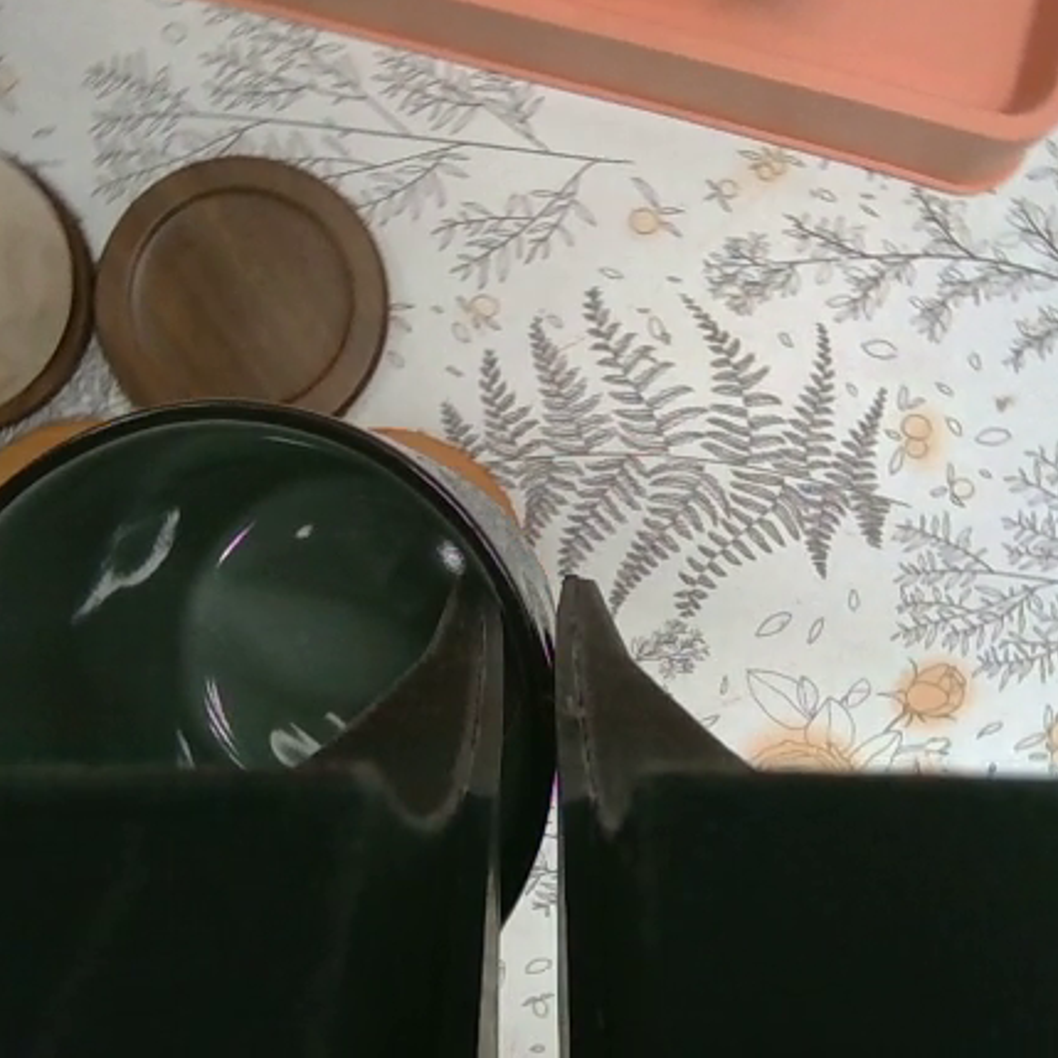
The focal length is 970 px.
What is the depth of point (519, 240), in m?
0.30
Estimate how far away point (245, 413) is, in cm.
12.8
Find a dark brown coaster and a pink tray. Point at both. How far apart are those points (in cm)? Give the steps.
Dark brown coaster: at (240, 282), depth ≈ 29.4 cm
Pink tray: at (916, 48), depth ≈ 28.2 cm
Offset across the image ≈ 21.2 cm
Depth offset = 29.4 - 28.2 = 1.2 cm
Straight-line distance = sqrt(offset across the image^2 + depth offset^2) = sqrt(21.2^2 + 1.2^2) = 21.2 cm
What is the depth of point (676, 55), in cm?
26.3
